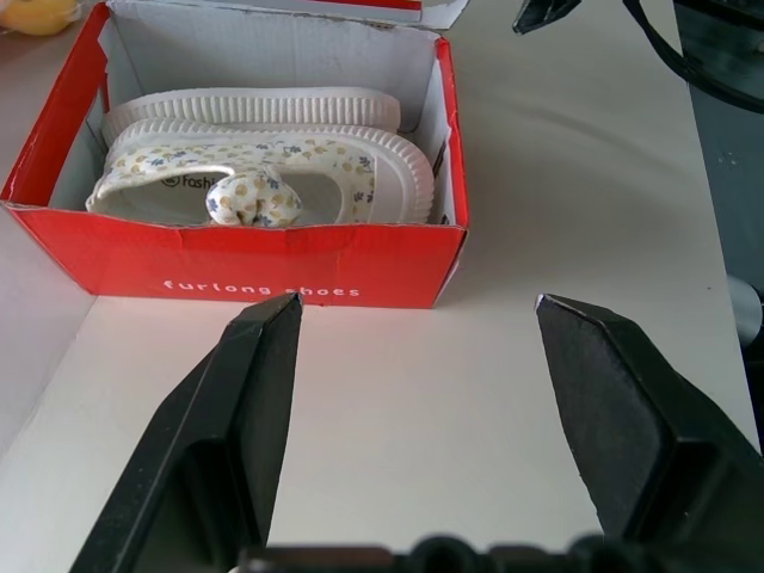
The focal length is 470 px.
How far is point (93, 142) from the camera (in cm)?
21.6
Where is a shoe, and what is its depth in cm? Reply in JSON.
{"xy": [173, 172], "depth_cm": 18.6}
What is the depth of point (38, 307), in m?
0.22
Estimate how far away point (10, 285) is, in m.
0.22
